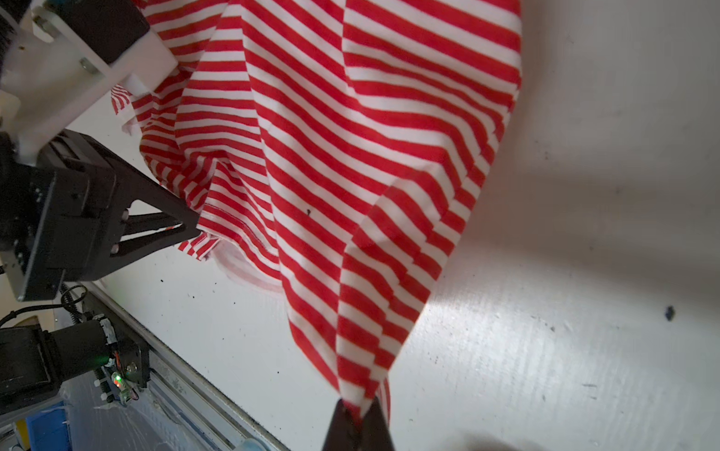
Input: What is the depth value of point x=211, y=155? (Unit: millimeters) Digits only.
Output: 225
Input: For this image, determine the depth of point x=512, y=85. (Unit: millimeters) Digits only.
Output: 131
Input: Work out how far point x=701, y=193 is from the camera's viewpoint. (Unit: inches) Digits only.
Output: 4.4
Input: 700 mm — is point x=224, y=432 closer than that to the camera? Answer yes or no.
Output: yes
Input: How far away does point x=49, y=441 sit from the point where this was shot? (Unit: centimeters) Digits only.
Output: 67.1
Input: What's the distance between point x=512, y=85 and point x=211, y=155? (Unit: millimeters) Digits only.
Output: 195
